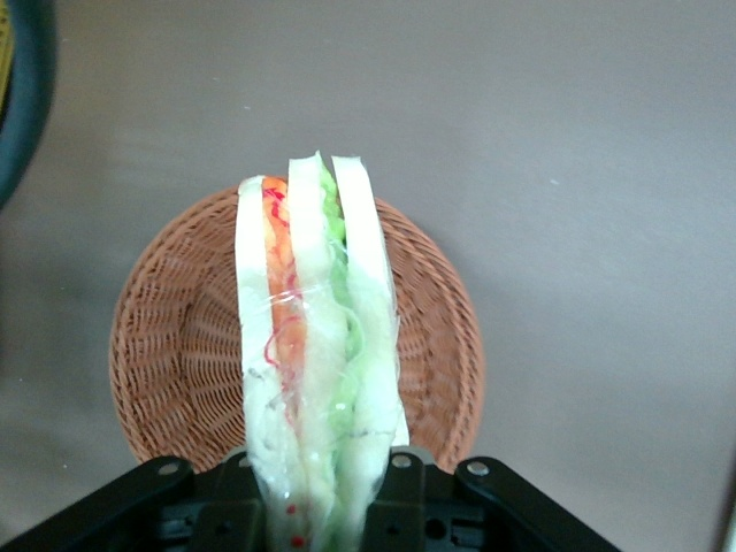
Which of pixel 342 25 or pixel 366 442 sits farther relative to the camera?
pixel 342 25

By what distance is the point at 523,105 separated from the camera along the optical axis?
0.360 m

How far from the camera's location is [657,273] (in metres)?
0.357

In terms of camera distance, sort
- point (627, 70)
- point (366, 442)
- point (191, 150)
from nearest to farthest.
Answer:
point (366, 442)
point (627, 70)
point (191, 150)

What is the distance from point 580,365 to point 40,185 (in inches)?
19.93

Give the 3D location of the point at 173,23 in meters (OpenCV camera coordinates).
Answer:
(-0.174, -0.227, 0.388)

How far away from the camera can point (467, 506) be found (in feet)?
0.345

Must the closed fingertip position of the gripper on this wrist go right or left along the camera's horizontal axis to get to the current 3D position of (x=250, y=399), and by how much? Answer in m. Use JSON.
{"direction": "left", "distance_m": 0.019}

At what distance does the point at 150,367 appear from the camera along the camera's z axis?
372 mm

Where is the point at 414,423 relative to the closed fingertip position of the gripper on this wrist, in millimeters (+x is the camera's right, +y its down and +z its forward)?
(48, 64, 203)

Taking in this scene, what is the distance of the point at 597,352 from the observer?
1.201 feet

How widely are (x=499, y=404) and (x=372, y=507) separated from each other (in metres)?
0.310

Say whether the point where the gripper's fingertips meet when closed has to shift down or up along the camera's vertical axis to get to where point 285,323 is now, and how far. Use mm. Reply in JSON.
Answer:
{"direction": "up", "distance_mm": 41}

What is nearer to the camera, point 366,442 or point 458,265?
point 366,442

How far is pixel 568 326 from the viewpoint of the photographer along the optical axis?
36.7 cm

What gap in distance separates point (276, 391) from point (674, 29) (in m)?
0.414

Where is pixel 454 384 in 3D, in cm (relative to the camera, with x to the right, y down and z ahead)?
(6.2, 7.6, 33.2)

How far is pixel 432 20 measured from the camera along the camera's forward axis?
0.364 m

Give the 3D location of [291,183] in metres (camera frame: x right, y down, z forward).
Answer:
(-0.027, -0.033, 0.150)

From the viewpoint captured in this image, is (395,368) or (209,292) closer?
(395,368)

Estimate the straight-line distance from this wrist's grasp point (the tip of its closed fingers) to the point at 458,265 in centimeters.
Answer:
23.6

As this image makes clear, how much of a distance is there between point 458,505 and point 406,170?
30.5cm

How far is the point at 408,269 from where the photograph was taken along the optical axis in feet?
1.120

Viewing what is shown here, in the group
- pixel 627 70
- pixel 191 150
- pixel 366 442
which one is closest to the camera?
pixel 366 442

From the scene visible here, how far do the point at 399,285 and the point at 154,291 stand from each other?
19.9cm

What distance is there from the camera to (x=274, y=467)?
0.105m

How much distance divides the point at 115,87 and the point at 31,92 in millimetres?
78
